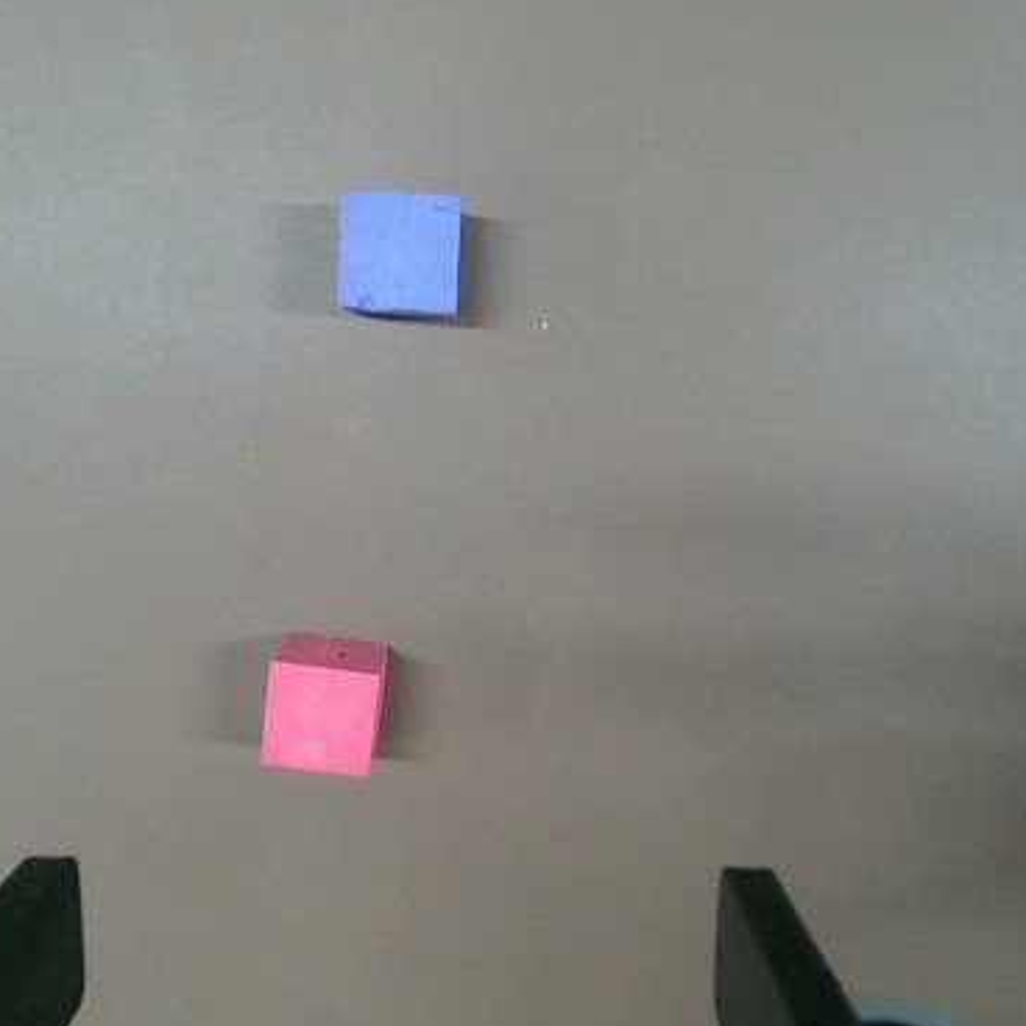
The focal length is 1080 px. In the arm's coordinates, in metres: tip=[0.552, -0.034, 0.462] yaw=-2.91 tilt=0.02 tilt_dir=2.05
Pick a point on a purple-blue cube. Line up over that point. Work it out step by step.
Purple-blue cube: at (400, 235)
Going straight down, the gripper lands at: (449, 543)
Error right in the image ≈ -0.021 m
Error up in the image ≈ 0.165 m
Image right, in the arm's axes = (cos(yaw), sin(yaw)) = (cos(-2.91), sin(-2.91)) = (-0.973, -0.230)
Image up, in the arm's axes = (-sin(yaw), cos(yaw)) = (0.230, -0.973)
Move = error right × image right + error up × image up = -0.021 × (-0.973, -0.230) + 0.165 × (0.230, -0.973) = (0.058, -0.156) m
Goal = tip + move = (0.552, -0.034) + (0.058, -0.156) = (0.610, -0.190) m
Distance to move = √(0.058² + (-0.156)²) = 0.166 m
Lined up to begin with (within 0.02 m)? 0.166 ≥ 0.02, so no
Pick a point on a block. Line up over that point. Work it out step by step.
Block: at (327, 681)
Going straight down, the gripper lands at: (449, 543)
Error right in the image ≈ -0.065 m
Error up in the image ≈ -0.068 m
Image right, in the arm's axes = (cos(yaw), sin(yaw)) = (cos(-2.91), sin(-2.91)) = (-0.973, -0.230)
Image up, in the arm's axes = (-sin(yaw), cos(yaw)) = (0.230, -0.973)
Move = error right × image right + error up × image up = -0.065 × (-0.973, -0.230) + (-0.068) × (0.230, -0.973) = (0.048, 0.081) m
Goal = tip + move = (0.552, -0.034) + (0.048, 0.081) = (0.600, 0.047) m
Distance to move = √(0.048² + 0.081²) = 0.094 m
Lined up to begin with (within 0.02 m)? 0.094 ≥ 0.02, so no
